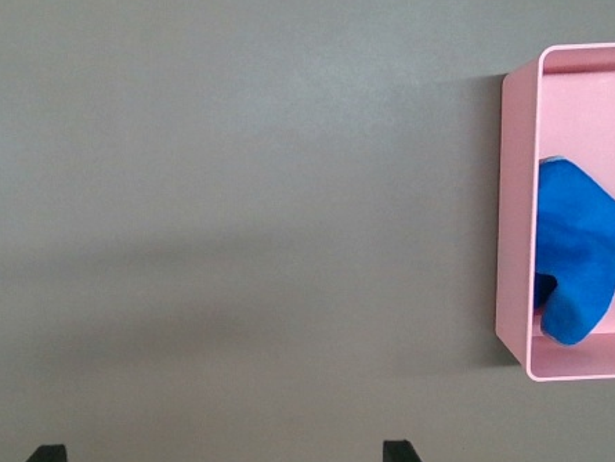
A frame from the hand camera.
<question>Need depth of the spot at pixel <292, 356> from the camera. [m]</question>
<answer>~0.639 metres</answer>
<question>Checking: how far is the spot at pixel <469, 222> from my camera right now in m?</question>
<answer>~0.628 metres</answer>
<question>Tell me the distance from the viewpoint to the spot at pixel <571, 390>. [m]</question>
<answer>~0.667 metres</answer>
<question>distance from the spot at pixel <292, 356> to the spot at pixel <571, 390> in m?</question>
<answer>~0.343 metres</answer>
<question>What depth does the camera see the spot at pixel <152, 275> at in m?</question>
<answer>~0.614 metres</answer>
<question>Straight-line distance, the spot at pixel <469, 222> to the spot at pixel <470, 441> in m?</question>
<answer>~0.276 metres</answer>
<question>Let me know the depth of the spot at pixel <470, 441>. [m]</question>
<answer>~0.670 metres</answer>
<question>Range to the spot at pixel <141, 186> in m?</question>
<answer>~0.597 metres</answer>
